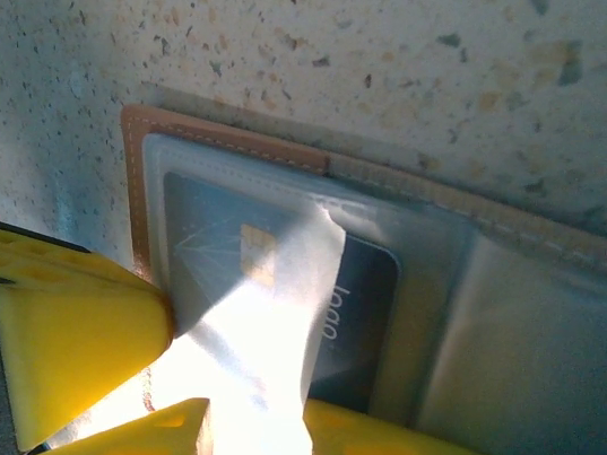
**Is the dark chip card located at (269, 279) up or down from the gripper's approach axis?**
up

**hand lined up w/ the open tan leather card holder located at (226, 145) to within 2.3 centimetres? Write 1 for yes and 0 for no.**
0

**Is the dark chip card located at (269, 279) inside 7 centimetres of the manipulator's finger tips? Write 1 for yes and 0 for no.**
1

